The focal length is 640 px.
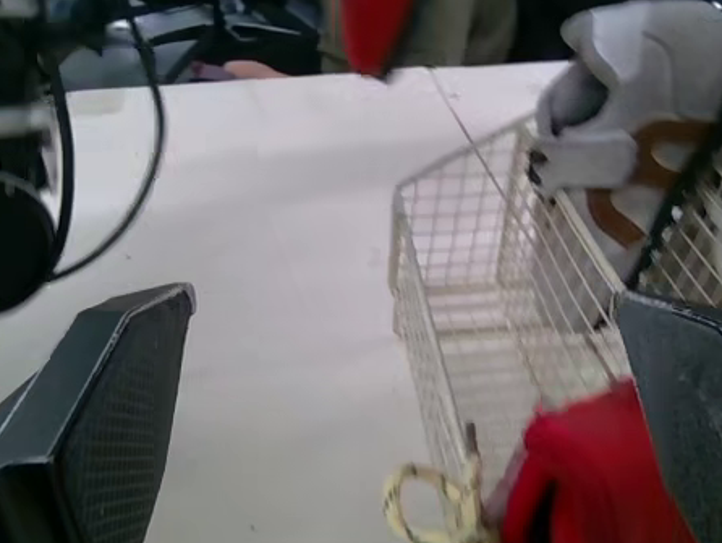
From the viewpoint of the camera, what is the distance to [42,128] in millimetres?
291

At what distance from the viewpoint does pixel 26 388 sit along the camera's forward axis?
0.067m

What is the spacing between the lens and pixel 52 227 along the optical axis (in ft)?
0.977

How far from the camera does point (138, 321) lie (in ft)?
0.261

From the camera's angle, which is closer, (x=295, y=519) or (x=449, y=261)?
(x=295, y=519)

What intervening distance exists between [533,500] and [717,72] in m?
0.212

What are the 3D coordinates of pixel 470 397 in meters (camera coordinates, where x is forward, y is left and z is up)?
(0.343, -0.059, -0.068)

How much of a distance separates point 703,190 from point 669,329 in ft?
0.821

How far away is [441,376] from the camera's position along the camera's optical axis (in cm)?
24.0

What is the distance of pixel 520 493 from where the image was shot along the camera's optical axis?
163 millimetres

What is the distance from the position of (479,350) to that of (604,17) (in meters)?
0.186

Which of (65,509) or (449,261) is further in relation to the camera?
(449,261)

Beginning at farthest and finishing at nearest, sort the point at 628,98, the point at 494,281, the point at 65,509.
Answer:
the point at 494,281
the point at 628,98
the point at 65,509

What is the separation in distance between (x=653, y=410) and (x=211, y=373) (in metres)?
0.309

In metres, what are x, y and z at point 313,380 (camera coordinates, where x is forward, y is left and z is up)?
(0.362, 0.027, -0.062)

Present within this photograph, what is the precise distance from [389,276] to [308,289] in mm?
56

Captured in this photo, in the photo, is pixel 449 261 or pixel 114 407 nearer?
pixel 114 407

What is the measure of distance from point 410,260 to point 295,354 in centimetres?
9.4

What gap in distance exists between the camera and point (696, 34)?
267 millimetres

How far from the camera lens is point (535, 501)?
160mm

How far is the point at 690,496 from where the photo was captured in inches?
3.18

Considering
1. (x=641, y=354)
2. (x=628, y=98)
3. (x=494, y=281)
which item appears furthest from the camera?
(x=494, y=281)

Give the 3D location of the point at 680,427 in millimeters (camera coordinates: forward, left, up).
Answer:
(84, -43, -21)
